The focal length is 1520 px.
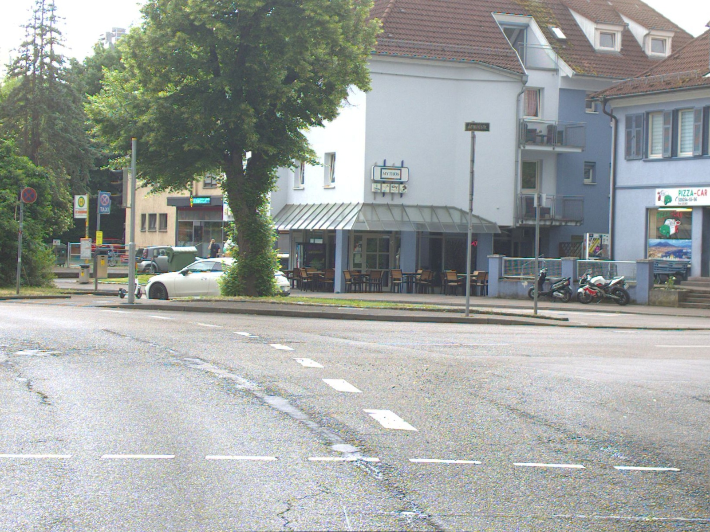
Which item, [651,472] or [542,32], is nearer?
[651,472]

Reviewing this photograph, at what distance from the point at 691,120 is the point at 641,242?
4.84 metres

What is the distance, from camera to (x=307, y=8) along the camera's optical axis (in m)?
35.3

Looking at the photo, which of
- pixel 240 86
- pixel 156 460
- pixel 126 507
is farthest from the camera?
pixel 240 86

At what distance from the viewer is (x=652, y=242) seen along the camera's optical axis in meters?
53.6

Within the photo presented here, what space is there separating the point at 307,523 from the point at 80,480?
6.23 feet

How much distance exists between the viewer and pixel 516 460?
10.9 m

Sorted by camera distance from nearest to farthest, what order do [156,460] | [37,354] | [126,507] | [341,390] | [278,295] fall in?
[126,507] → [156,460] → [341,390] → [37,354] → [278,295]

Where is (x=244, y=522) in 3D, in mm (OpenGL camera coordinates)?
(-596, -1379, -8211)

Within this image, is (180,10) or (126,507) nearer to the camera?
(126,507)

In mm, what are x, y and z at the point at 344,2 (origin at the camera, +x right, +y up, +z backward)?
(-243, 5936, -34455)

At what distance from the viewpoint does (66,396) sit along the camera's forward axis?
14.4 metres

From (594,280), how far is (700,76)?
8529 millimetres

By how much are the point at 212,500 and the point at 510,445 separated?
3.57m

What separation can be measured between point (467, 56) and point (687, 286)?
13.8m

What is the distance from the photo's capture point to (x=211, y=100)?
37.6 meters

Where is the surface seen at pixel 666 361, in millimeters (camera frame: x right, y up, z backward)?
(4699, -1427, -22971)

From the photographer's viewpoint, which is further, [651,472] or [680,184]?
[680,184]

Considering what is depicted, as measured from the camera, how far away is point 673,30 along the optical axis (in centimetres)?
6322

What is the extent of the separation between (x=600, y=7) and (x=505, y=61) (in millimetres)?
7782

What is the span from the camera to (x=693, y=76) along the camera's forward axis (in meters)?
51.9

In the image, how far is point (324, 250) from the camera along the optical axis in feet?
207

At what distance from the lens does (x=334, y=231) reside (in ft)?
210
